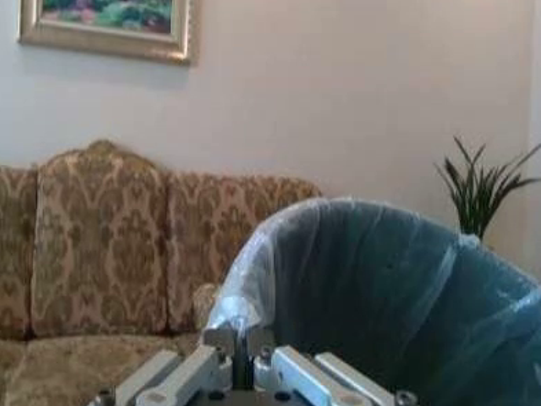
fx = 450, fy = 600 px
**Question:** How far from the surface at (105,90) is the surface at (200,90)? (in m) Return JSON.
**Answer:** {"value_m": 0.47}

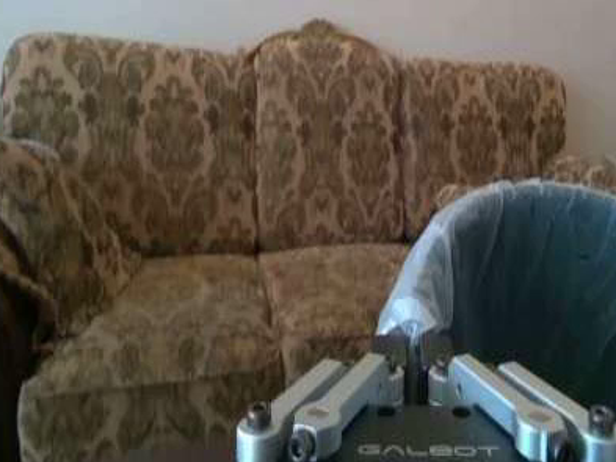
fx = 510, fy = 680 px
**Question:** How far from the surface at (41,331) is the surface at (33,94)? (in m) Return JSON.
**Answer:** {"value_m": 0.65}

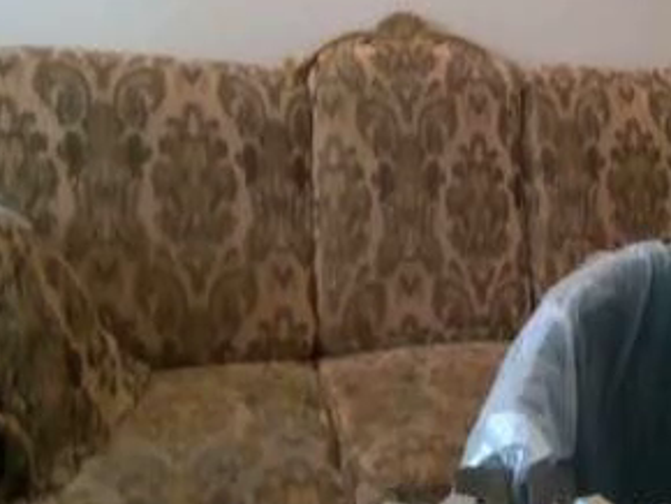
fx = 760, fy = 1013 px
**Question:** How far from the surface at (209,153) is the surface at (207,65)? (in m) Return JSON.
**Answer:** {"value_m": 0.16}

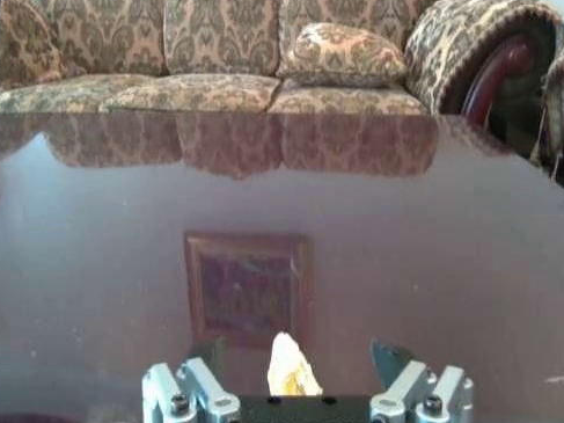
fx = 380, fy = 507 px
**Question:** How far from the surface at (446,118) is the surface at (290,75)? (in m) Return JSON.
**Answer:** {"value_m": 0.69}

